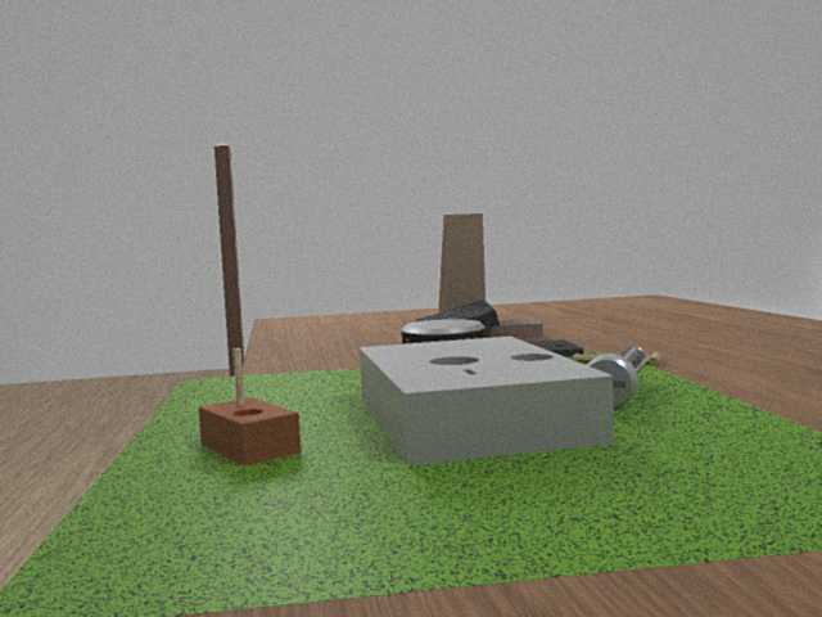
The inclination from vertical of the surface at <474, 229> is 0 degrees.
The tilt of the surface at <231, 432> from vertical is 0 degrees.
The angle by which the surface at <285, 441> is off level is 90 degrees.
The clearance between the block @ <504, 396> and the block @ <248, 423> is 57 mm.
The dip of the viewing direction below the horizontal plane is 6 degrees.
